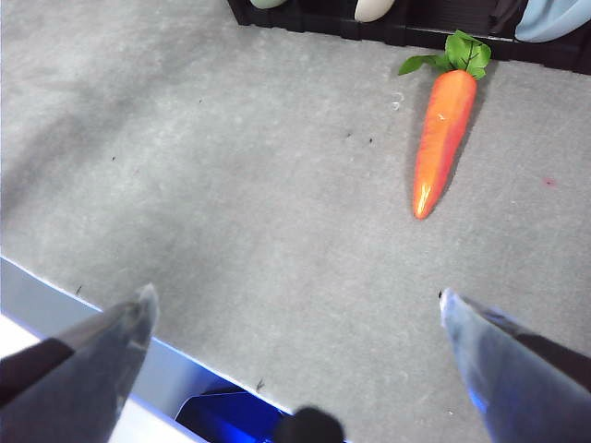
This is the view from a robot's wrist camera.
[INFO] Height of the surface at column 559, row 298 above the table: 0 mm
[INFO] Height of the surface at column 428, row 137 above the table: 27 mm
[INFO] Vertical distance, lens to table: 345 mm
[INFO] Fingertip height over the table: 217 mm
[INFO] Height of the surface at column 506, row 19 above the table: 26 mm
